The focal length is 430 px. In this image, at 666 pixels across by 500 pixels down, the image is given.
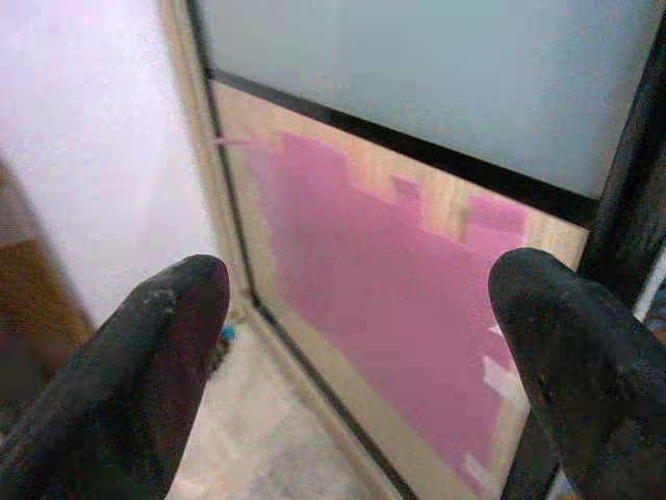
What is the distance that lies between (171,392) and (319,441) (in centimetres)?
84.5

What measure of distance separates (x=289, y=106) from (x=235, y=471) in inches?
26.11

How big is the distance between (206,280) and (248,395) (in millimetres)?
910

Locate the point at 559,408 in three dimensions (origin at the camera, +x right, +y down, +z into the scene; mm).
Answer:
(39, 28, 73)

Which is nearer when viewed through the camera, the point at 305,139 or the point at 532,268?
the point at 532,268

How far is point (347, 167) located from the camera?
1.497 feet

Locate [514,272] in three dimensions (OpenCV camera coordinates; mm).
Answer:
(38, 5, 89)

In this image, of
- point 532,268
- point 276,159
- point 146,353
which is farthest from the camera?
point 276,159

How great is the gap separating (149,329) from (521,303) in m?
0.068

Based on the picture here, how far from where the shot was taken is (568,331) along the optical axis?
6.9 centimetres

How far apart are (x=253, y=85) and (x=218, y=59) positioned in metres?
0.128

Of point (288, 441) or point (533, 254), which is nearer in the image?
point (533, 254)

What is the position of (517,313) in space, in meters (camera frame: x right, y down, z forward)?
(0.037, 0.013, 0.086)

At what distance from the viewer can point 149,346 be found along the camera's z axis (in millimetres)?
63

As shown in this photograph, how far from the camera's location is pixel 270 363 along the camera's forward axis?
99.0 cm

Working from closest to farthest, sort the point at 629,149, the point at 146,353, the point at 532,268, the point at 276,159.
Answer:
the point at 146,353 → the point at 532,268 → the point at 629,149 → the point at 276,159

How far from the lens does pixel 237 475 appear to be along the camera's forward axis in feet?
2.587

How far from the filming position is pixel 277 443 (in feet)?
2.730

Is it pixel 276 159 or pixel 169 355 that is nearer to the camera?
pixel 169 355

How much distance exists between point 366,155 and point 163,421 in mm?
375

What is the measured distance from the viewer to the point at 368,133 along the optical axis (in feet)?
1.333

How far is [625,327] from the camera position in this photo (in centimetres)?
6.4

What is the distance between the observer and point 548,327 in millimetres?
75
